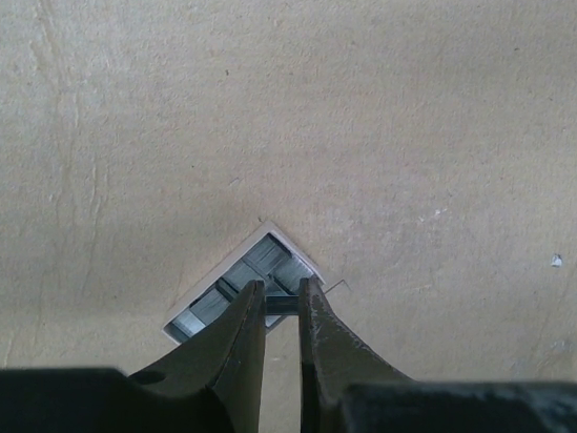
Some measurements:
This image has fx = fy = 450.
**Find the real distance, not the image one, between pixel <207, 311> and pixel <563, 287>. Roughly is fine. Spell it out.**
Fifteen centimetres.

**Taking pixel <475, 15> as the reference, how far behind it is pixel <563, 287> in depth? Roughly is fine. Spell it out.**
Four centimetres.

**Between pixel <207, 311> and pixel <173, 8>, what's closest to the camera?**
Pixel <173, 8>.

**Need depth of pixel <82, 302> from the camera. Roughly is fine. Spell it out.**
Seventeen centimetres.

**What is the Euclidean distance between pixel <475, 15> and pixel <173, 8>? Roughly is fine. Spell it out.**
Ten centimetres.

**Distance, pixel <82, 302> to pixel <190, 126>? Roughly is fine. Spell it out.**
Eight centimetres.

